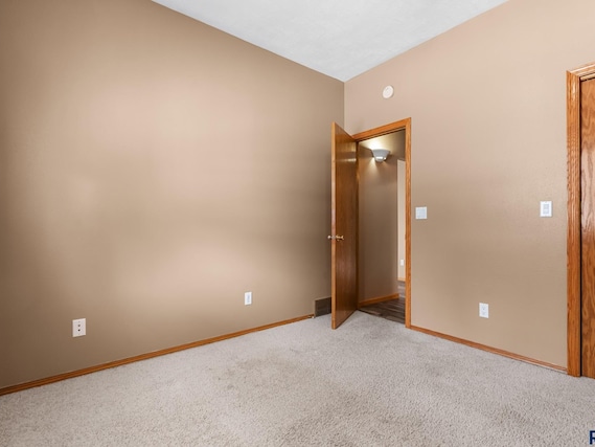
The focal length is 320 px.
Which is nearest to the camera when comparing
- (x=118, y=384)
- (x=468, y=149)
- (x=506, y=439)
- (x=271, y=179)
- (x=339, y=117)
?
(x=506, y=439)

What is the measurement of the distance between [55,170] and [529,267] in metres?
3.30

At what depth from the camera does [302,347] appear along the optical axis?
261cm

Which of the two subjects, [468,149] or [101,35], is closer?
[101,35]

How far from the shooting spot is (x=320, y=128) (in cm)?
358

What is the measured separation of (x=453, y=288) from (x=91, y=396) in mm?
2722

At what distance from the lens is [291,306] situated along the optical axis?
130 inches

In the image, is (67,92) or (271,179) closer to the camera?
(67,92)

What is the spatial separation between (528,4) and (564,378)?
2601mm

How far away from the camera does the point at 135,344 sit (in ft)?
7.76

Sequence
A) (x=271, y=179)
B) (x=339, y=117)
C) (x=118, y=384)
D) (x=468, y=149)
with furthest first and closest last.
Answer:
(x=339, y=117) → (x=271, y=179) → (x=468, y=149) → (x=118, y=384)

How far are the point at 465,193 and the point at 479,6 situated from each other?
1444mm

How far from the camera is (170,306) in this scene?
99.7 inches

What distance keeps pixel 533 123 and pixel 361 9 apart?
1544 millimetres

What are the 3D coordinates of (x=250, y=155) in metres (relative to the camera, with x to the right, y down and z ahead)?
(-0.44, -0.63, 3.00)

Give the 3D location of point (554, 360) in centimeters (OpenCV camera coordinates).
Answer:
(175, 93, 216)

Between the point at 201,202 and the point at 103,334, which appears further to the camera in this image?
the point at 201,202

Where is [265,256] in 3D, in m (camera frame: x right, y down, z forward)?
(-0.31, 0.32, 3.10)

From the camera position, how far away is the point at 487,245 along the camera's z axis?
2534 mm

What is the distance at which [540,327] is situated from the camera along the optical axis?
2240 mm

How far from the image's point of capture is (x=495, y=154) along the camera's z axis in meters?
2.50

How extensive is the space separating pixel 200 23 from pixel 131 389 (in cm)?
279

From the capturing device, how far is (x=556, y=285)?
7.12ft
